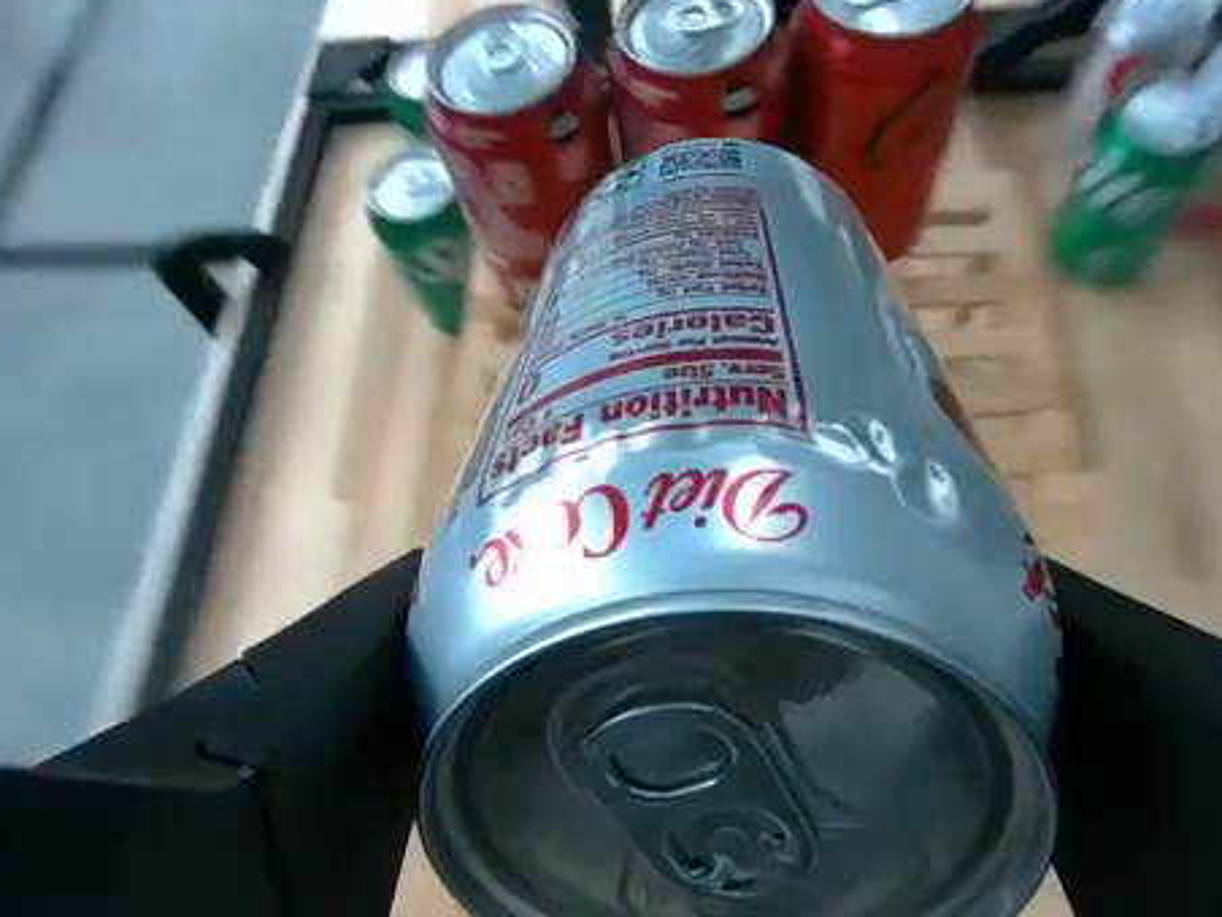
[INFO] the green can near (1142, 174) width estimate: 5.8 cm.
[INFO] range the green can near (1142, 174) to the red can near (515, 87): 36.7 cm.
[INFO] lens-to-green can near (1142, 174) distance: 47.5 cm.
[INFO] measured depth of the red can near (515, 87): 29.4 cm.
